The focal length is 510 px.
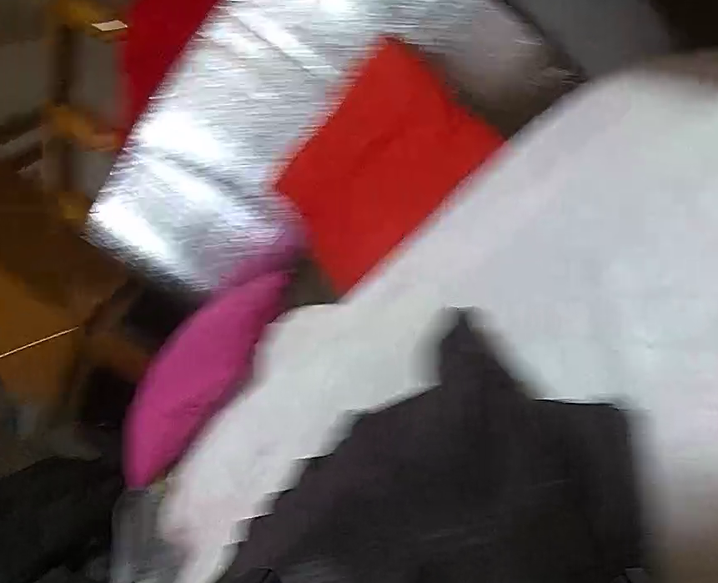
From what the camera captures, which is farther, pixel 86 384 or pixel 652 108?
pixel 86 384

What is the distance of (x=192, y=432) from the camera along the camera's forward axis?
0.832 meters

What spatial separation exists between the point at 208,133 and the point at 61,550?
881 mm

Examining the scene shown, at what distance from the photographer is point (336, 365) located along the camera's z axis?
1.933ft

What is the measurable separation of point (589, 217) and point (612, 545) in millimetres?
229

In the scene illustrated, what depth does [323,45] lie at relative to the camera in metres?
0.907

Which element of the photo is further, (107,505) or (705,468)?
(107,505)

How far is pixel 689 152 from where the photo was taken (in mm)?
263

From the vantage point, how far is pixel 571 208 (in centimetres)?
33.9

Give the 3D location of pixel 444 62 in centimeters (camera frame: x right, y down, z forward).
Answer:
(13.5, -43.1, 87.1)

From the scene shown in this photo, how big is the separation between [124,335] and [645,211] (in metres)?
1.151

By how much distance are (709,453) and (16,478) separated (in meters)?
1.246

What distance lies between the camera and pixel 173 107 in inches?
39.68

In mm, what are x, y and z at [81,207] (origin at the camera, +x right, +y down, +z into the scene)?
(-742, -270, 1228)

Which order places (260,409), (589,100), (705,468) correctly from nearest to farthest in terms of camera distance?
(705,468) → (589,100) → (260,409)

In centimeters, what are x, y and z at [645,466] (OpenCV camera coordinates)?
(9.8, 5.6, 14.8)

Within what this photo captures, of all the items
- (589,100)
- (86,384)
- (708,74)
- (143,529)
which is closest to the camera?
(708,74)

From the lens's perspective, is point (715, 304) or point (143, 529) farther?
point (143, 529)

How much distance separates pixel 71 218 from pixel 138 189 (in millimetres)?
295

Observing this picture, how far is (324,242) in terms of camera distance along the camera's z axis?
3.001 ft

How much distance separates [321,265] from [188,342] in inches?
10.75

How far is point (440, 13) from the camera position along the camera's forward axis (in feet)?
2.713

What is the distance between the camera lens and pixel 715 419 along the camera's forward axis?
13.5 cm
